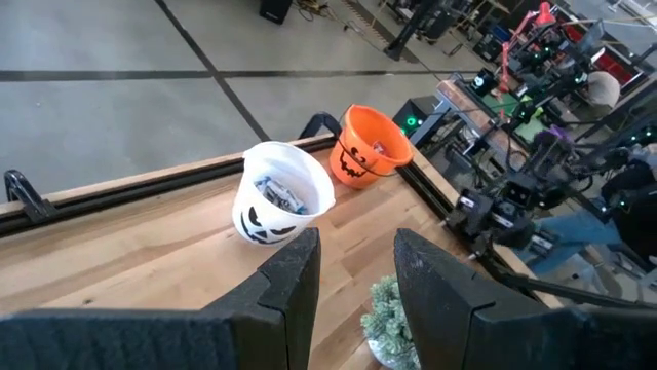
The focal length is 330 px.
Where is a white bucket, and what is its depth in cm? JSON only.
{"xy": [268, 225], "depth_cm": 49.2}
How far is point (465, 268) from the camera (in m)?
0.075
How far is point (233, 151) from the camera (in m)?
1.877
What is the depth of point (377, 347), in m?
0.486
